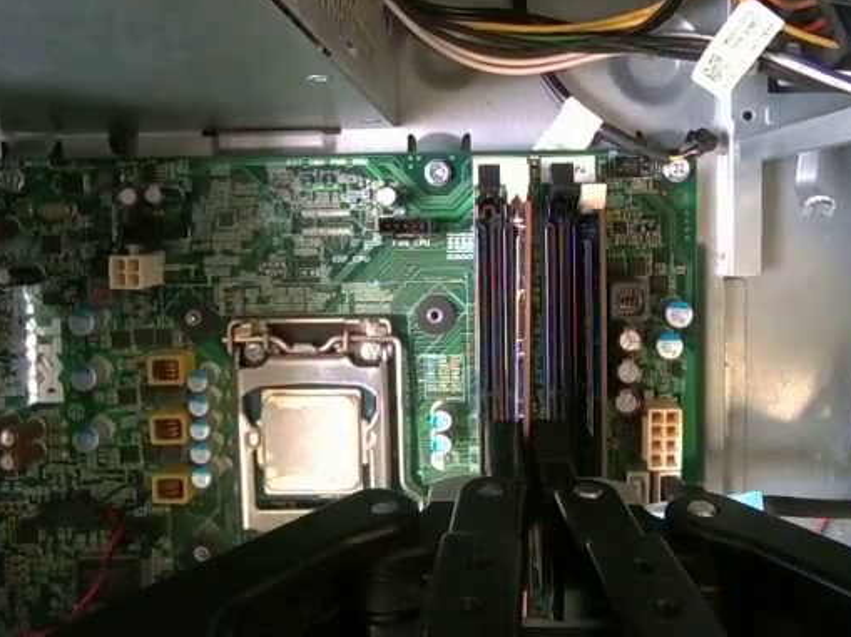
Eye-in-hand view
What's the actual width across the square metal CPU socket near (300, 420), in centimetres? 3.1 centimetres.
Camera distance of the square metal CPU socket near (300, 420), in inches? 7.9 inches.
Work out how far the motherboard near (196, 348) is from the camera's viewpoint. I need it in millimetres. 203 millimetres.
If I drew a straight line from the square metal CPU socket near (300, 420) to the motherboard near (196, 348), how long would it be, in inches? 1.6 inches.
